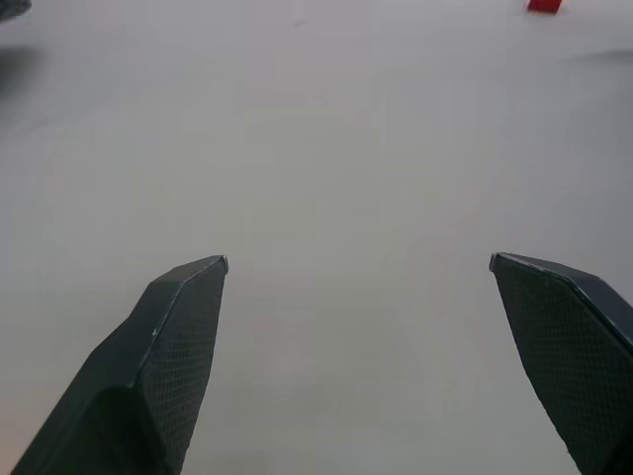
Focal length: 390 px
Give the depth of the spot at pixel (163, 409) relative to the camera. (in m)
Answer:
0.062
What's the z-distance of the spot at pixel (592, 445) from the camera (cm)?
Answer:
6.5
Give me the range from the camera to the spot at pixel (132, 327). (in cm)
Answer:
6.4
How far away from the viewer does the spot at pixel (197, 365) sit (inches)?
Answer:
3.0
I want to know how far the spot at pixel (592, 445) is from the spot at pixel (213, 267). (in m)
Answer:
0.080
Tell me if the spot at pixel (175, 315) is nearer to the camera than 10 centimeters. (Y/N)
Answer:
Y.
